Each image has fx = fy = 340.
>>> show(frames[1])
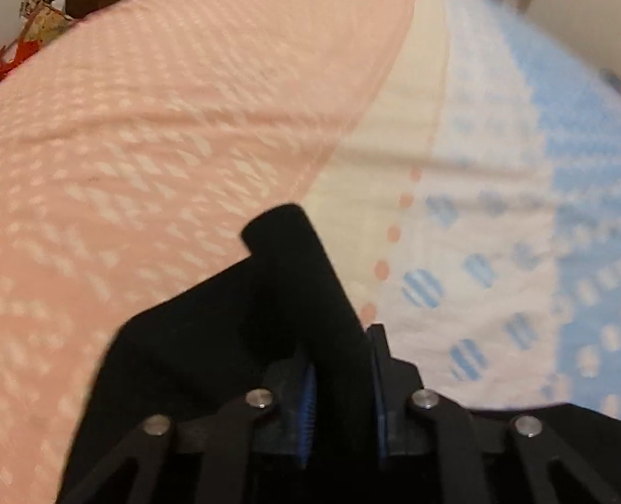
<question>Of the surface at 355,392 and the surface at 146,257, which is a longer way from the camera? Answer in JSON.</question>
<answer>{"estimate": "surface at 146,257"}</answer>
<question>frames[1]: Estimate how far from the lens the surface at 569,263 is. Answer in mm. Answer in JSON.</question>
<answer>{"estimate_mm": 239}</answer>
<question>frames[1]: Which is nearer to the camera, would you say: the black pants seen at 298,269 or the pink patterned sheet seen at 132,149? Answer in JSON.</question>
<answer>{"estimate": "black pants"}</answer>
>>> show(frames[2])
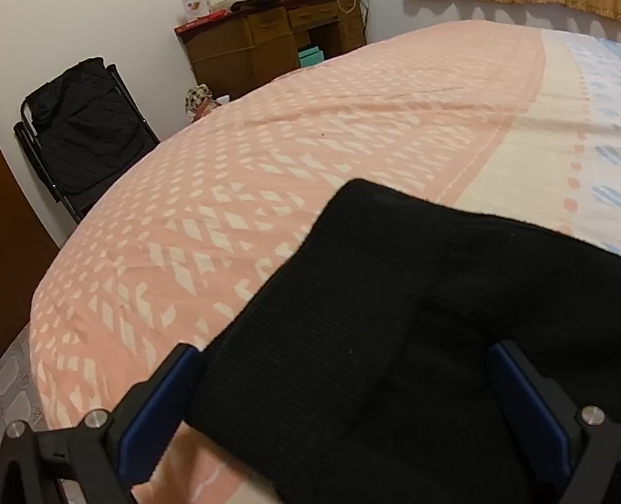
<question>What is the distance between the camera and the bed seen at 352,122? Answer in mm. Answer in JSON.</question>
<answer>{"estimate_mm": 277}</answer>
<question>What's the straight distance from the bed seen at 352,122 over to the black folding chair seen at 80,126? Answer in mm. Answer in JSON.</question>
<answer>{"estimate_mm": 1513}</answer>
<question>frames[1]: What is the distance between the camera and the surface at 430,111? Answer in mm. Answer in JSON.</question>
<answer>{"estimate_mm": 291}</answer>
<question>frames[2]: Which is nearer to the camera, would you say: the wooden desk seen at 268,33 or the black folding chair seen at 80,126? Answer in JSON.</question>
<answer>{"estimate": "black folding chair"}</answer>
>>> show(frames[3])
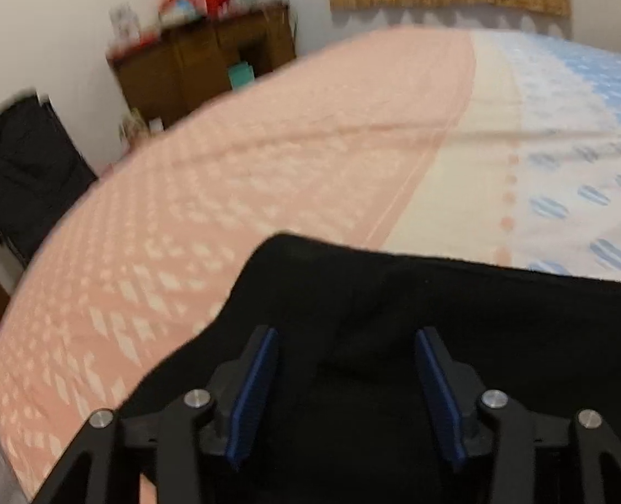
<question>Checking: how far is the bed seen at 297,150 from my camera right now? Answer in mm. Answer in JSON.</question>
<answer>{"estimate_mm": 286}</answer>
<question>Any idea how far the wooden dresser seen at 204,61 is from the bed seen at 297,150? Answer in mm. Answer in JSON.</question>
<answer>{"estimate_mm": 1599}</answer>
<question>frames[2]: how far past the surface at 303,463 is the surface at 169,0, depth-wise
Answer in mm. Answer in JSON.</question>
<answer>{"estimate_mm": 1355}</answer>
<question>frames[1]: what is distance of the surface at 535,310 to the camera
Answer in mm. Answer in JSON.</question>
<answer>{"estimate_mm": 205}</answer>
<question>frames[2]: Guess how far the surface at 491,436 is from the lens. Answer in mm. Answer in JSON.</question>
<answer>{"estimate_mm": 77}</answer>
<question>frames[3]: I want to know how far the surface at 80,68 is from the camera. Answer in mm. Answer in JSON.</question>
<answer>{"estimate_mm": 1327}</answer>
